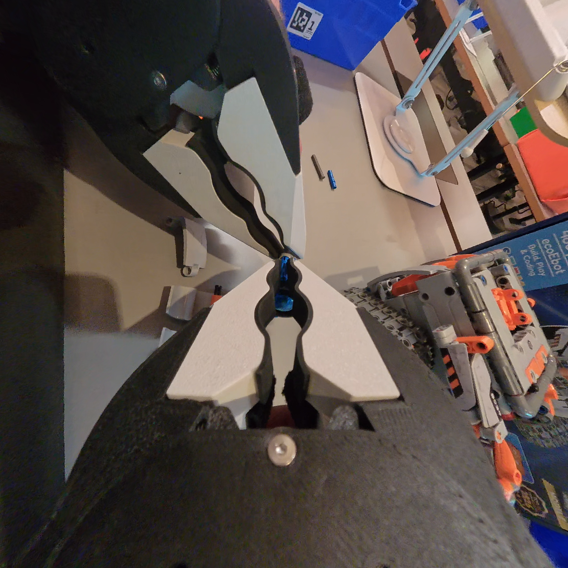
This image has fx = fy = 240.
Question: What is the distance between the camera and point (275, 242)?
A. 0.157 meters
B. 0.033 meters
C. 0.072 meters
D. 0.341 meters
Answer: A

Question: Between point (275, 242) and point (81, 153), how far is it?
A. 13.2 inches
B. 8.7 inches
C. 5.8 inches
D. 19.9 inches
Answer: C

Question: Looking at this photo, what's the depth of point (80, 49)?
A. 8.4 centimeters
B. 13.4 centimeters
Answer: A

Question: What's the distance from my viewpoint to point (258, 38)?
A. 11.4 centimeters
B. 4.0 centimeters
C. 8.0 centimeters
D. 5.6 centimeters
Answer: C

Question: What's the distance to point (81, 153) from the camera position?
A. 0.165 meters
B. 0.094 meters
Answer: A

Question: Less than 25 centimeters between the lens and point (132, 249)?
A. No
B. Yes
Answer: B

